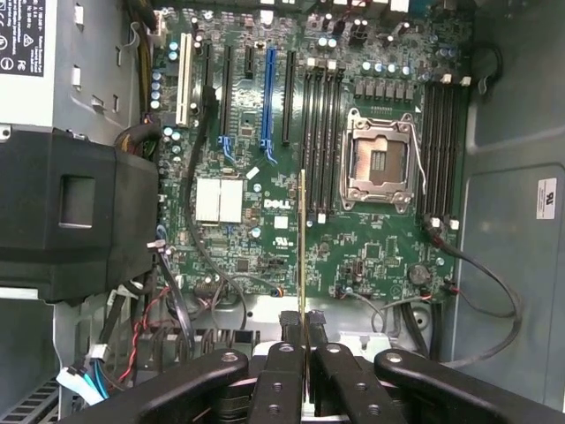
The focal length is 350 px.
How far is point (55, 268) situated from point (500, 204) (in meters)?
0.347

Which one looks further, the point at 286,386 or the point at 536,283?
the point at 536,283

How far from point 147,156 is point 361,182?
0.206m

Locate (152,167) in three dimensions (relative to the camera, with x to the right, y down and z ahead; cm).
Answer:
(-11.4, -4.3, 30.7)

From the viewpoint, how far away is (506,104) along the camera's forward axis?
309 millimetres

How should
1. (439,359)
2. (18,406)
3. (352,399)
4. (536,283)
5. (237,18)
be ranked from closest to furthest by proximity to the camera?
(352,399), (536,283), (18,406), (237,18), (439,359)

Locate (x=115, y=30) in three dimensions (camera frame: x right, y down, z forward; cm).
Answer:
(-13.1, -14.6, 27.1)

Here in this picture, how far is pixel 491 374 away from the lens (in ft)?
1.001

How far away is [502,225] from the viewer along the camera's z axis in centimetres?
30.1

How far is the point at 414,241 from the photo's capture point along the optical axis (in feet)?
1.187

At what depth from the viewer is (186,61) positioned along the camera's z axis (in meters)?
0.328

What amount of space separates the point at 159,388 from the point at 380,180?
1.015 ft

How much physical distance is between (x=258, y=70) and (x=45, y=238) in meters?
0.244

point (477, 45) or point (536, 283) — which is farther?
point (477, 45)

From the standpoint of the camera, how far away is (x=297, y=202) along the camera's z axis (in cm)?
35.2

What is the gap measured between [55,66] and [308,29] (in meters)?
0.239

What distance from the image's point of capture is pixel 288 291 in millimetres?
356

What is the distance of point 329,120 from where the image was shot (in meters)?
0.350

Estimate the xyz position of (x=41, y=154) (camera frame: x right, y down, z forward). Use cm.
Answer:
(-13.6, -3.5, 19.5)

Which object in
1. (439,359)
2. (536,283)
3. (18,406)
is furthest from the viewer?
(439,359)

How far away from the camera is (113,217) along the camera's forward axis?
23.1 centimetres

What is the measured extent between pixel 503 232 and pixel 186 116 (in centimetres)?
30.6

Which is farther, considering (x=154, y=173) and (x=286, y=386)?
(x=154, y=173)
